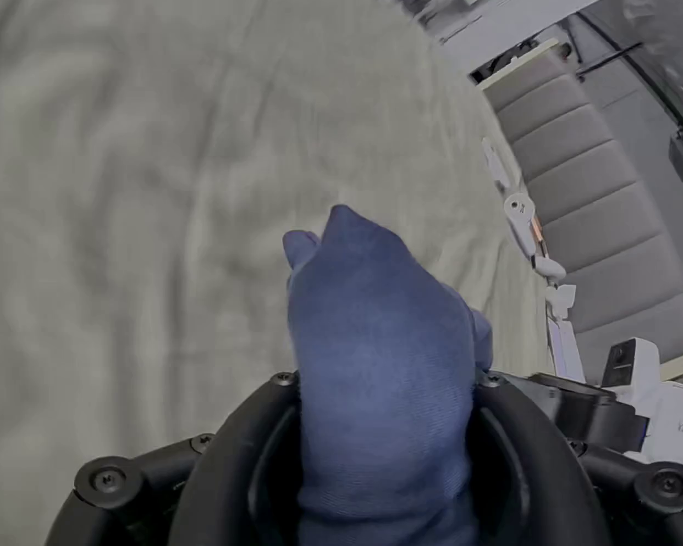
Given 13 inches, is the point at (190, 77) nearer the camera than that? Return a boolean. True
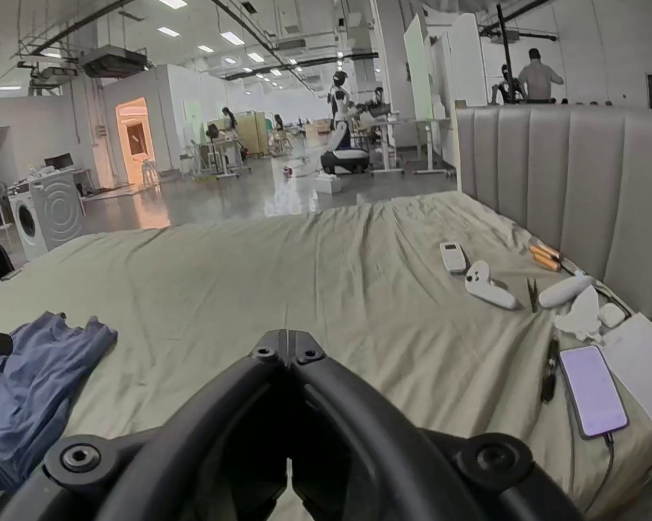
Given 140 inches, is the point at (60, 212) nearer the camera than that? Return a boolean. True
